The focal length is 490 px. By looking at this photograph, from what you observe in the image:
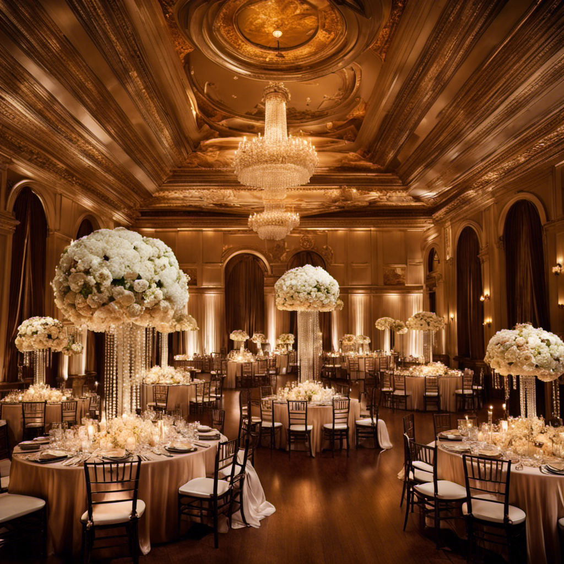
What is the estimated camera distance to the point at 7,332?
31.6 feet

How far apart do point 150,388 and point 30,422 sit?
2633mm

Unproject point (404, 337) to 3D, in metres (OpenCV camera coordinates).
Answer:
(4.51, 2.06, 18.17)

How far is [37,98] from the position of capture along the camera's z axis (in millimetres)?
9078

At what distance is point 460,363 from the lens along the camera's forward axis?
14.6 metres

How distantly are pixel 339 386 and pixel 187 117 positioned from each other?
815 centimetres

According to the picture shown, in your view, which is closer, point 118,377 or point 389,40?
point 118,377

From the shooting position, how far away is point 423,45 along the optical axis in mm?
8961

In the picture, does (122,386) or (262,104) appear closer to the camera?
(122,386)

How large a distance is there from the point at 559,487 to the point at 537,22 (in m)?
6.53

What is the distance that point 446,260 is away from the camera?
634 inches

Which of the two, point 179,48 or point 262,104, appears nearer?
point 179,48

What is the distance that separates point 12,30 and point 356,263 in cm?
1365

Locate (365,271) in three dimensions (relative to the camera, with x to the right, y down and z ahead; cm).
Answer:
(316, -39, 1869)

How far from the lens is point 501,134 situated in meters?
10.6

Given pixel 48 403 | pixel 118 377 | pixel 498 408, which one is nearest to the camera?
pixel 118 377

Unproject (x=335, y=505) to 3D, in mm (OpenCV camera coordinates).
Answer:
(608, 2527, 5582)

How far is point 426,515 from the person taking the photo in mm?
4984

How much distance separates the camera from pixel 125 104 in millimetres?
10383

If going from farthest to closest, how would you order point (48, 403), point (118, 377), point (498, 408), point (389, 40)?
point (498, 408) > point (389, 40) > point (48, 403) > point (118, 377)

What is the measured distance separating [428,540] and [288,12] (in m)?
8.65

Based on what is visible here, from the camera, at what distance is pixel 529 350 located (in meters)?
5.32

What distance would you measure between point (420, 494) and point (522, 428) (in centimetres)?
151
